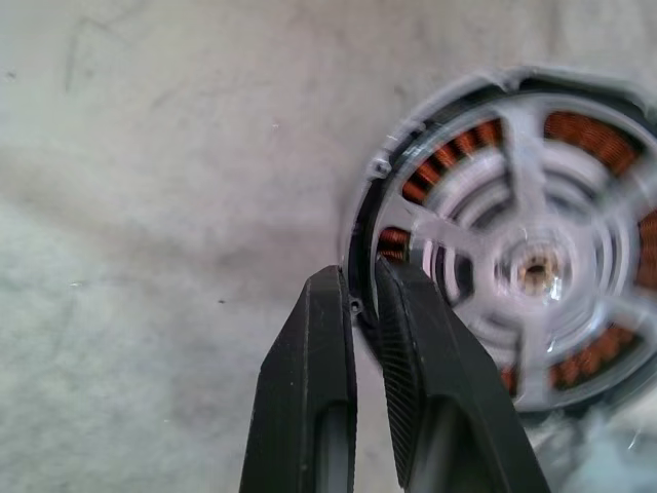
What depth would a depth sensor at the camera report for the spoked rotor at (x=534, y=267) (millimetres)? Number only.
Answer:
101
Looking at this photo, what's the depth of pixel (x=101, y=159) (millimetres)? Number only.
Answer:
104
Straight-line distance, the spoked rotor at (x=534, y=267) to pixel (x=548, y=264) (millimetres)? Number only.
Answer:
4
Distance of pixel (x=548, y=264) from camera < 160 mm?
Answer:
Yes
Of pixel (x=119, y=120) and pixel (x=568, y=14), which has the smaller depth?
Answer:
pixel (x=119, y=120)
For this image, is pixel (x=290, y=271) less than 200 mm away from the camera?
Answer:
Yes
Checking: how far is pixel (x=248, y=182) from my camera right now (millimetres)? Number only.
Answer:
111
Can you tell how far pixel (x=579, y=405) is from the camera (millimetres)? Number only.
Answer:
104
